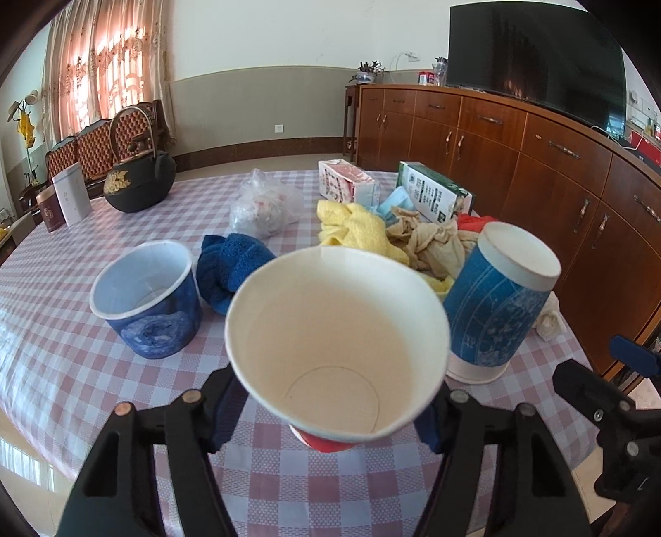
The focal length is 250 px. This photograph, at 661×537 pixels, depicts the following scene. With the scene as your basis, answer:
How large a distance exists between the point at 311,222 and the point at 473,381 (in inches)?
9.07

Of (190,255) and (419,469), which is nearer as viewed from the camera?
(419,469)

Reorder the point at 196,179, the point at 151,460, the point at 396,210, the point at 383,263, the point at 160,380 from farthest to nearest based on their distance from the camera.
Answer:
the point at 196,179 → the point at 396,210 → the point at 160,380 → the point at 383,263 → the point at 151,460

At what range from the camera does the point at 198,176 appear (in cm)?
195.3

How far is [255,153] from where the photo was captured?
2.252 meters

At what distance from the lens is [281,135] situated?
2217 millimetres

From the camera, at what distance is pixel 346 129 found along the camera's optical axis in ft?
7.153

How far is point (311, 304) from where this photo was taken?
0.350 feet

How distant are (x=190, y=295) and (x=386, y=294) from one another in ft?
0.400

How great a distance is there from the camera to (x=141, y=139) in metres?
1.324

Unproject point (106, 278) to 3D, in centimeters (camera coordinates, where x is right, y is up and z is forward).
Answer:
(-16.3, 0.3, 13.8)

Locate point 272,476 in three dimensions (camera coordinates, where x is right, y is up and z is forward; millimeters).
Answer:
(-25, -96, 95)

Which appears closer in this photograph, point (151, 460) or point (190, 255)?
point (151, 460)

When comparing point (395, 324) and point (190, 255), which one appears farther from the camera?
point (190, 255)

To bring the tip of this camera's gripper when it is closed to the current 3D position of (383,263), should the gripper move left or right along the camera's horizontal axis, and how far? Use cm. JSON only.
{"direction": "right", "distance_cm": 2.4}

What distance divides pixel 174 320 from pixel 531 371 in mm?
252

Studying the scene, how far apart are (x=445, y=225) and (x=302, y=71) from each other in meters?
2.549

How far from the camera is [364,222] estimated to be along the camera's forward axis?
0.178 metres

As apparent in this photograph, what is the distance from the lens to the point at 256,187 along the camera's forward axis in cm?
24.9

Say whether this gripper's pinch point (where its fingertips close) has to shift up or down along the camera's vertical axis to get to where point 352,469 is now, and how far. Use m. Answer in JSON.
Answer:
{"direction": "down", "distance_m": 0.058}

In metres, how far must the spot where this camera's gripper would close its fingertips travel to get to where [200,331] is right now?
0.094

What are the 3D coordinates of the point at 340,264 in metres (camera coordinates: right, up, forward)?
(0.007, 0.007, 0.102)

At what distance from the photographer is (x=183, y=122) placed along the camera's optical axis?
1.814 meters

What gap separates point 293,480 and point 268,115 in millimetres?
2642

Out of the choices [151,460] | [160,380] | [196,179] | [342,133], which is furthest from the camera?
[342,133]

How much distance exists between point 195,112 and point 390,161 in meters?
1.880

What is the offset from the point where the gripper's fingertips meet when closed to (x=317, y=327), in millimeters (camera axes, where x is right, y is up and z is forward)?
(-2, 15, -20)
